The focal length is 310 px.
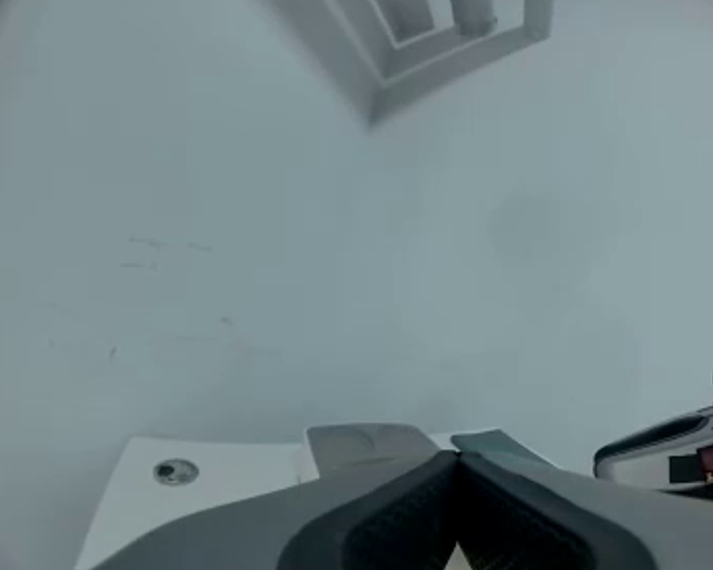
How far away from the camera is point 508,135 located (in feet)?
2.588

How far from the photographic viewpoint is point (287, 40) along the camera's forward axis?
0.624 metres

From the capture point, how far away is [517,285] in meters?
0.744

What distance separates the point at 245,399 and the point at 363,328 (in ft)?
1.245

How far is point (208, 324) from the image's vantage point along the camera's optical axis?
62.4cm

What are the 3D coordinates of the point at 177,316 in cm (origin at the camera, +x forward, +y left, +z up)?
(56.1, 32.4, -5.2)

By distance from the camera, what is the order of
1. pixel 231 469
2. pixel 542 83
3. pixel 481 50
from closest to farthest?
pixel 231 469
pixel 542 83
pixel 481 50

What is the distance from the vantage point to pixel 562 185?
0.706m

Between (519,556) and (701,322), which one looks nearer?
(519,556)

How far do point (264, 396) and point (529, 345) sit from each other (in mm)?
695

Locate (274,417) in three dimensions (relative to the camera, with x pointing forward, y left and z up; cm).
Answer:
(82.1, 23.0, -34.7)

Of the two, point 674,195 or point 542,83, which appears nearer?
point 674,195

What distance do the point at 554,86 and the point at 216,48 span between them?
2.925ft

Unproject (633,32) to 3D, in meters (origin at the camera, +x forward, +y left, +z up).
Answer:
(0.614, -0.843, 0.899)

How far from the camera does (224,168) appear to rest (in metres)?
0.595

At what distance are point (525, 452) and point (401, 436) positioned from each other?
325 mm

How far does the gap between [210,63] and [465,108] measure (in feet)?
2.327

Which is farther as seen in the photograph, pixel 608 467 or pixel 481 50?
pixel 481 50

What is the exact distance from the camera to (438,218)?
0.864 meters

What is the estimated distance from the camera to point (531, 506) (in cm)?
5.5

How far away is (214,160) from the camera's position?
0.571 metres

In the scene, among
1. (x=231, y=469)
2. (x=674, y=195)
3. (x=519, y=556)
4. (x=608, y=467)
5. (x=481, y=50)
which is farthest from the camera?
(x=481, y=50)

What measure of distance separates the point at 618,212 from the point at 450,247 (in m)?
0.482
